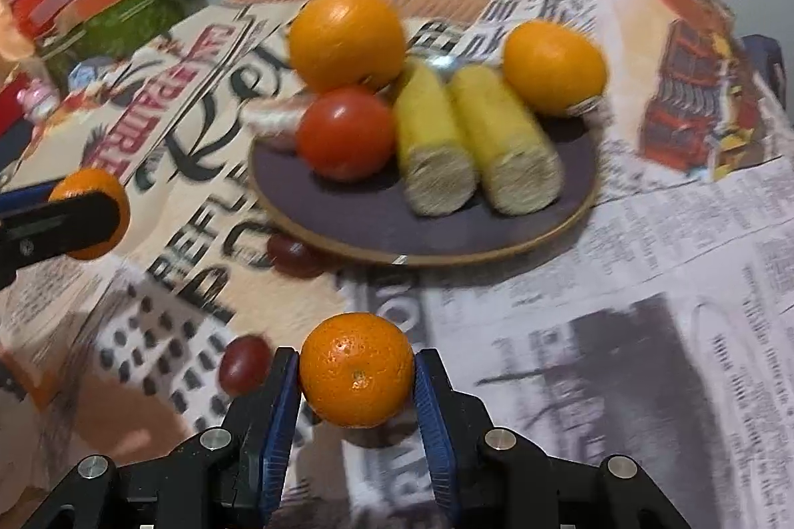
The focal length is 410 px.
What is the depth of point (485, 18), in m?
0.324
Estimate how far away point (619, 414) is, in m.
0.122
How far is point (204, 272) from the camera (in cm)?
20.2
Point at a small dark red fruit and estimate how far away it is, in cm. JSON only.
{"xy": [248, 357], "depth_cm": 15.0}
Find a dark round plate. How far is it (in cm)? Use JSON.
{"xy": [366, 222], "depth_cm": 18.8}
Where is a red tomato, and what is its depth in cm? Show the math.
Pixel: (344, 138)
Endpoints: (313, 169), (381, 100)
Size in pixels = sqrt((381 - 313)^2 + (169 - 100)^2) = 97 px
Physical size ≈ 4.7 cm
Depth = focal length * physical size / size in pixels = 410 * 4.7 / 97 = 19.9 cm
